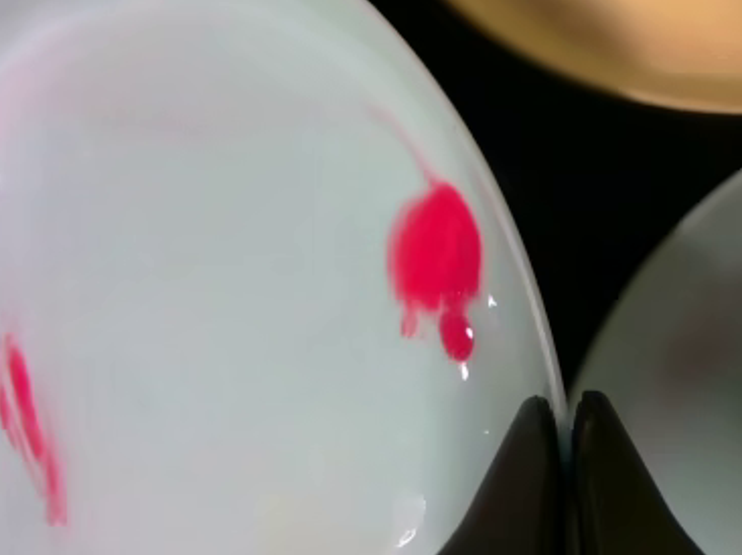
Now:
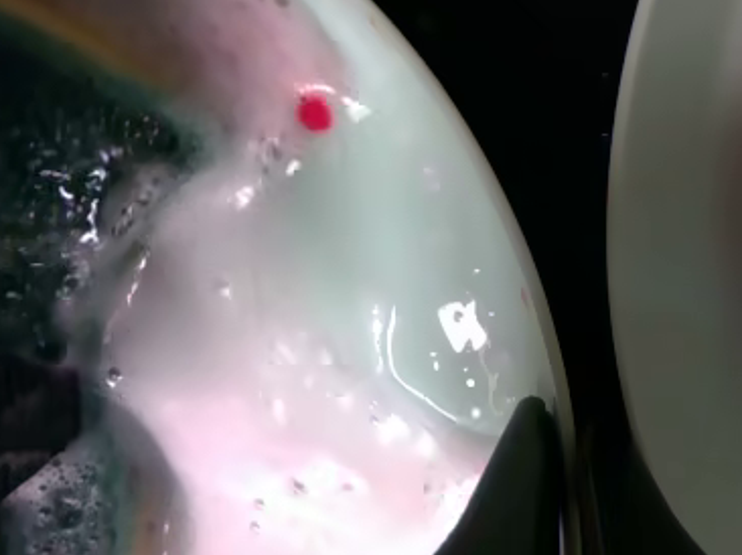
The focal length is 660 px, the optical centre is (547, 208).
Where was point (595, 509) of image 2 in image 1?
on the gripper
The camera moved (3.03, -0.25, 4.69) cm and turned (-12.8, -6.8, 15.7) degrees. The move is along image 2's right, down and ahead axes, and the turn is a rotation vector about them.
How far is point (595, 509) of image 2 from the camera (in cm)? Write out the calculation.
In image 1: it moves with the camera, so can't triangulate
Depth ≈ 6.4 cm
